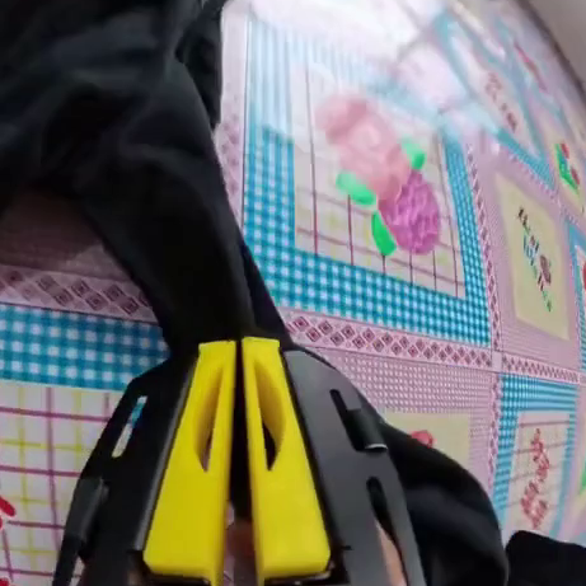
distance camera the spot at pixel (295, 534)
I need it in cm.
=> 5.7
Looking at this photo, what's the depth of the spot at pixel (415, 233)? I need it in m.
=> 0.281
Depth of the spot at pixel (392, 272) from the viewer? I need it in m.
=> 0.260
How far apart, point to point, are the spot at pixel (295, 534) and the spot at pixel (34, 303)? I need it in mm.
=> 159
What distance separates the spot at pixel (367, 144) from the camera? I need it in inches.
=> 10.9
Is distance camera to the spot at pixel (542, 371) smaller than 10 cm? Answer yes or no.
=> No.
